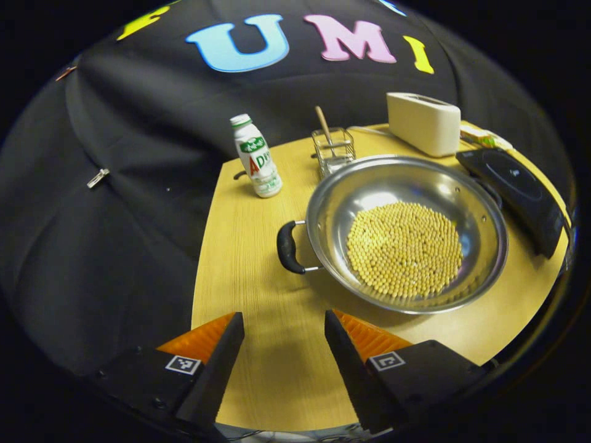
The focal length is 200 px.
Can you tell how far the surface at (168, 258) is from the camera? The depth is 59.7 cm.
Pick the farther one: the surface at (354, 312) or the surface at (327, 225). That would be the surface at (327, 225).
How much extra depth does the pot seen at (407, 234) have over the surface at (380, 293)? Just about 5.5 cm.
What distance is the surface at (247, 275) from the camera at? Looks like 26.6 cm.
How far from the camera would you say the surface at (208, 243) is? Its depth is about 32.9 cm.
Determine whether the surface at (205, 99) is positioned at a distance of less than 100 cm from the camera. True or false? True
how far is it the pot seen at (407, 234) to the surface at (247, 275) Approximately 24.3 cm.
